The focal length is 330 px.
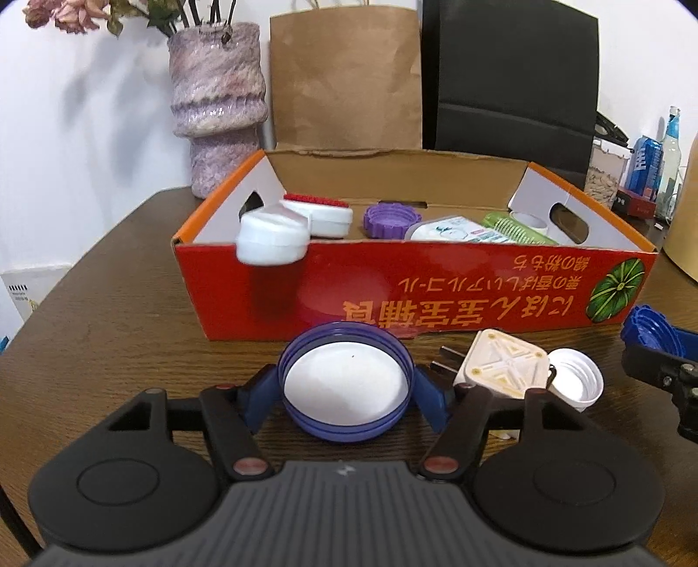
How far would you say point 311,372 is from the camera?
0.490 ft

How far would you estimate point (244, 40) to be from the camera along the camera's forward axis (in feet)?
0.973

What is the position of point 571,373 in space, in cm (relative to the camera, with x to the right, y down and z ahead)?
(12.7, 4.7, 14.9)

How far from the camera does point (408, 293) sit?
17.1 cm

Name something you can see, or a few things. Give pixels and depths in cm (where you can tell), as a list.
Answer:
- white lint brush (305, 217)
- white liner (344, 384): 14.4 cm
- purple cap (390, 220): 29.1 cm
- white cap (575, 382): 14.4 cm
- red cardboard box (436, 284): 16.8 cm
- cream plug adapter (501, 369): 13.5 cm

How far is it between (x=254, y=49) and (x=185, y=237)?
32.4 cm

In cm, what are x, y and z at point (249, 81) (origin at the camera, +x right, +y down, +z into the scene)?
(-12.2, -26.1, 33.2)

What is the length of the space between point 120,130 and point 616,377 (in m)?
0.737

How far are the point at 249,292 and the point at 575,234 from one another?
294 millimetres

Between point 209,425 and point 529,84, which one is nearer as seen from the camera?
point 209,425

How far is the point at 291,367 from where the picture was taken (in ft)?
0.495

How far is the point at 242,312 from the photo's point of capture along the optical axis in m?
0.177

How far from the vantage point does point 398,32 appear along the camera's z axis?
0.323m

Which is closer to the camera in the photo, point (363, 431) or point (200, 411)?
point (200, 411)

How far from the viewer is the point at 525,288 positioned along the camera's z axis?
6.79 inches

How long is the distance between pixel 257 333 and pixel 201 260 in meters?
0.057

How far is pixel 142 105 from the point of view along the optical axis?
0.409m
